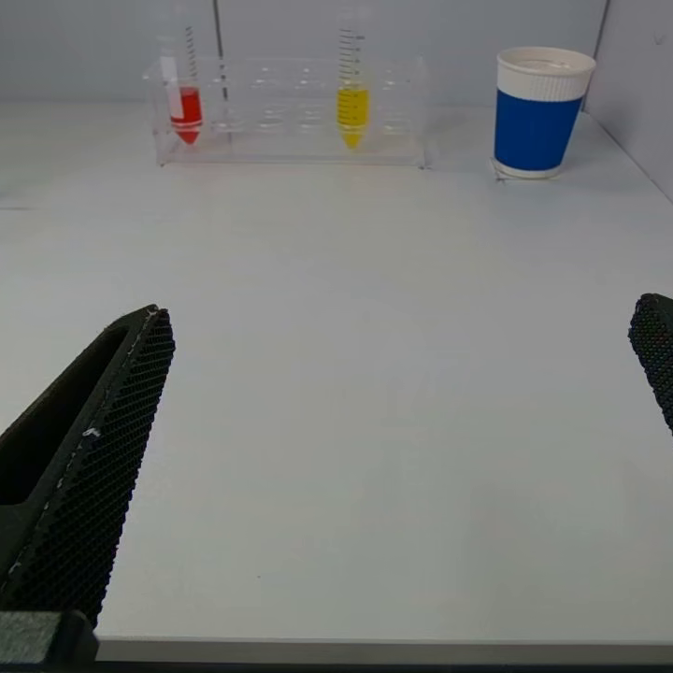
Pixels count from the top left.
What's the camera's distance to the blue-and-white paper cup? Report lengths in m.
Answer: ~0.460 m
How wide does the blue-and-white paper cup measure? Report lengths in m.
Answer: ~0.063 m
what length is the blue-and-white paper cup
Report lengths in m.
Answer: ~0.110 m
